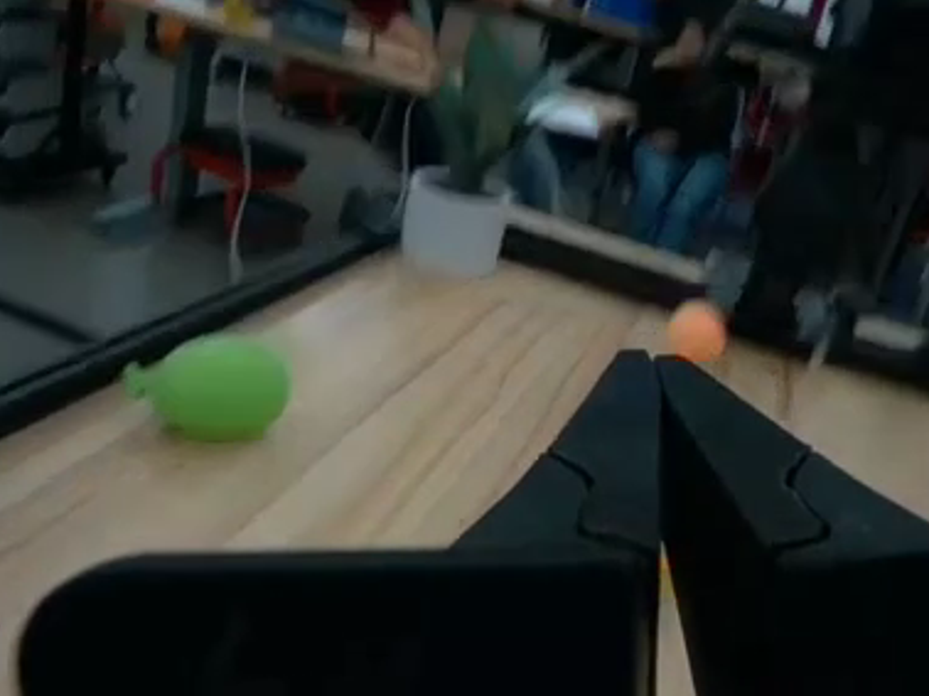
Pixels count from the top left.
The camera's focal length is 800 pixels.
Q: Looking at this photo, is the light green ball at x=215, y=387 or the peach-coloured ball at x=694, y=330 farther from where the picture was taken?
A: the peach-coloured ball
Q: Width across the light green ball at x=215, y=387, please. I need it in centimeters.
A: approx. 5.5 cm
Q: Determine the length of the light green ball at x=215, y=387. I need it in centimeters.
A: approx. 8.3 cm
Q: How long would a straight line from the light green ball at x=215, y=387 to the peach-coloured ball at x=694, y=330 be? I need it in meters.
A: approx. 0.377 m
